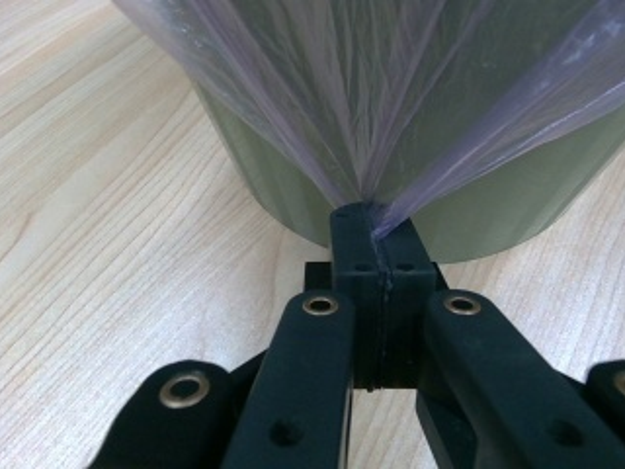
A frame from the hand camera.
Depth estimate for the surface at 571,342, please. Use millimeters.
approximately 131 millimeters

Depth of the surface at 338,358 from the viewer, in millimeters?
approximately 63 millimeters

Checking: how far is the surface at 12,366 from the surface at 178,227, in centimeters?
approximately 7.3 centimeters

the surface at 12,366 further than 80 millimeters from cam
yes

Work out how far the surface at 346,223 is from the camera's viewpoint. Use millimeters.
approximately 99 millimeters

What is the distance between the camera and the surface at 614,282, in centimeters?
approximately 14.0 centimeters

